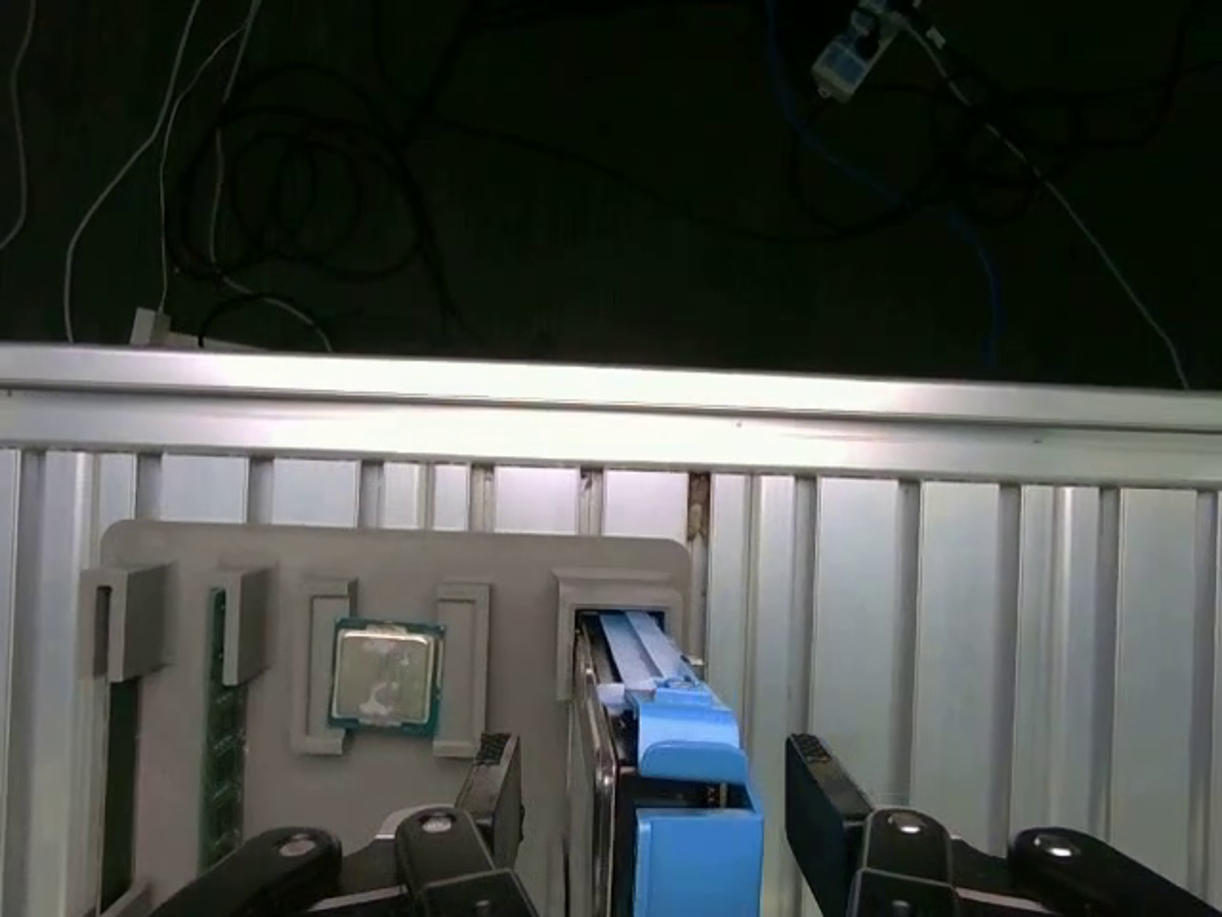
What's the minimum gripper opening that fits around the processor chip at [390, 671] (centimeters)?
roughly 3.7 cm
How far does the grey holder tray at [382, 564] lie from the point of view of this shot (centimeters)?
It's 26.3 cm away.
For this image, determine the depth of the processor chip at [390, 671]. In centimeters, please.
It's 25.1 cm away.
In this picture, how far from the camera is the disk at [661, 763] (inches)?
I'd say 4.6 in.
